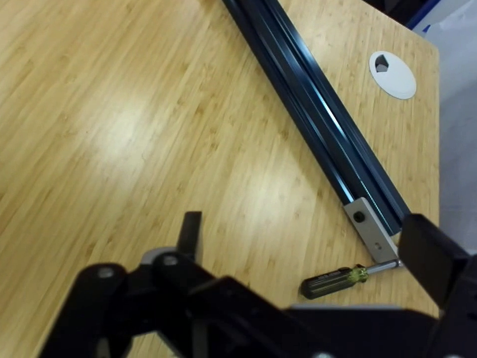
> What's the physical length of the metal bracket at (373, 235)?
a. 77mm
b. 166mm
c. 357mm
a
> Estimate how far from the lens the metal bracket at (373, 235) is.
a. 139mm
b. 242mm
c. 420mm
c
